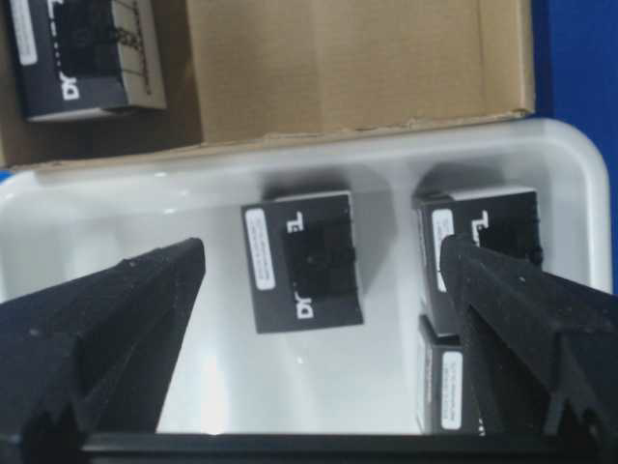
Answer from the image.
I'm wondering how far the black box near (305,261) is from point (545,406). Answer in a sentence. I'd say 158 mm.
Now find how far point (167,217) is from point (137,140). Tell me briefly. Just about 42 mm.
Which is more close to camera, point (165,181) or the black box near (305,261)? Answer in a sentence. The black box near (305,261) is in front.
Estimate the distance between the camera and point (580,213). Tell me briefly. Depth: 284 mm.
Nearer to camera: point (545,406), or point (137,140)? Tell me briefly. Point (545,406), I think.
